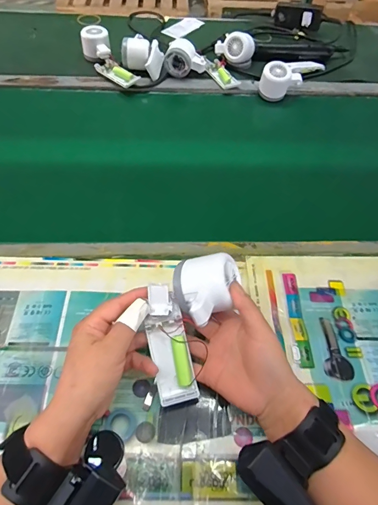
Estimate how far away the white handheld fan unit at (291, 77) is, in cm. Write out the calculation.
Endpoints: (264, 99), (317, 62)
True size ≈ 14.0 cm
Size in pixels = √((317 − 264)² + (99 − 62)²) = 65 px
Focal length ≈ 350 px
Distance from the camera = focal length × true size ÷ size in pixels = 350 × 14.0 ÷ 65 = 75.4 cm
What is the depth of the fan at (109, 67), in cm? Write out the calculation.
Endpoints: (84, 27), (127, 88)
True size ≈ 15.8 cm
Size in pixels = √((127 − 84)² + (88 − 27)²) = 75 px
Distance from the camera = focal length × true size ÷ size in pixels = 350 × 15.8 ÷ 75 = 73.7 cm
